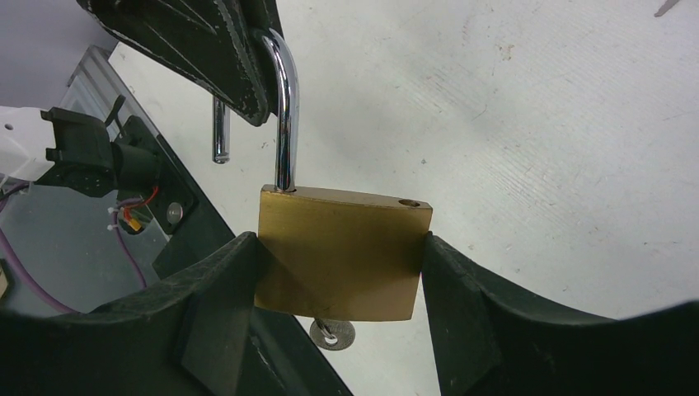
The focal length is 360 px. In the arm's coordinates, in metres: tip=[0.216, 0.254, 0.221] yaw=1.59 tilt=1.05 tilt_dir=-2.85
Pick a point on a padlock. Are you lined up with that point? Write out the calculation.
Padlock: at (340, 237)
Spot straight below the gripper: (339, 241)
Error right in the picture ≈ 0.007 m
Error up in the picture ≈ 0.001 m
Picture right, in the arm's axes = (cos(yaw), sin(yaw)) = (cos(1.59), sin(1.59)) = (-0.019, 1.000)
Picture up, in the arm's axes = (-sin(yaw), cos(yaw)) = (-1.000, -0.019)
Move = error right × picture right + error up × picture up = 0.007 × (-0.019, 1.000) + 0.001 × (-1.000, -0.019) = (-0.001, 0.007) m
Target = tip + move = (0.216, 0.254) + (-0.001, 0.007) = (0.215, 0.261) m
Distance to move = √((-0.001)² + 0.007²) = 0.007 m
Lined up (within 0.02 m)? 0.007 < 0.02, so yes
